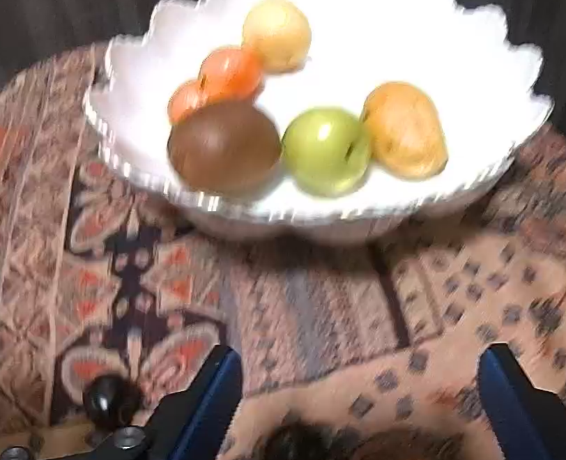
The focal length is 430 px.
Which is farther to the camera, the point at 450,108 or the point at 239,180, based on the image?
the point at 450,108

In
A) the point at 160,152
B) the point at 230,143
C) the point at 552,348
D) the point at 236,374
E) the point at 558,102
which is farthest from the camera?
the point at 558,102

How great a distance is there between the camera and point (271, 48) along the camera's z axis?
30.2 centimetres

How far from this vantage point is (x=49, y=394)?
0.635 feet

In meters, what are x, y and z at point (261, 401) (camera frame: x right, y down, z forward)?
(-0.012, 0.078, 0.186)

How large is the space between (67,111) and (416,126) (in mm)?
300

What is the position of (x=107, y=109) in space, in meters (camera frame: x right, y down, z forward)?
(-0.109, -0.072, 0.241)

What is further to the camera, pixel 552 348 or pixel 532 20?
pixel 532 20

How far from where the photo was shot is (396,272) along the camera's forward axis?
0.217 metres

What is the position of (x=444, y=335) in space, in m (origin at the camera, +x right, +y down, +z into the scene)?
(0.077, 0.051, 0.192)

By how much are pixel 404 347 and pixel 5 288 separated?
9.69 inches

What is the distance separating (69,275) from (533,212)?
27.7 centimetres

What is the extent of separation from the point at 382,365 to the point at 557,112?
13.57 inches

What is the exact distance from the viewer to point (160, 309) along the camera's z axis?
0.221 m

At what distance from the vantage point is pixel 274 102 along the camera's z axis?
30.7cm

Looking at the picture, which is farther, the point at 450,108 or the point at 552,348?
the point at 450,108

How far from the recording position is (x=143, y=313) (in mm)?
220

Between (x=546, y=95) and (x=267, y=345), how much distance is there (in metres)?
0.385

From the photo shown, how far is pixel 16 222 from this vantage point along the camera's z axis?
0.889 feet

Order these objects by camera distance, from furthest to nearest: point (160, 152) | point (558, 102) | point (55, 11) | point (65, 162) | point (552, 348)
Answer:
point (55, 11) → point (558, 102) → point (65, 162) → point (160, 152) → point (552, 348)

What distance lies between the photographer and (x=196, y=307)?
220 mm

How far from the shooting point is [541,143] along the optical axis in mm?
265

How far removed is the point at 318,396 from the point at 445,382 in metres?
0.059
